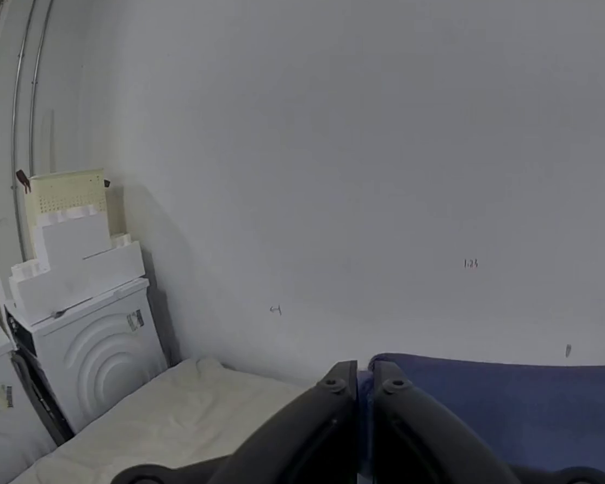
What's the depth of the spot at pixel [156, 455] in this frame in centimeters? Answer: 70.1 cm.
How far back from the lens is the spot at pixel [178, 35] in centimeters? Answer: 107.2 cm.
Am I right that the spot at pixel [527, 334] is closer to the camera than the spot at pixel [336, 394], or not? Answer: Nope.
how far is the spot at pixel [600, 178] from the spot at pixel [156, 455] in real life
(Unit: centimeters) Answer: 144.7 cm.
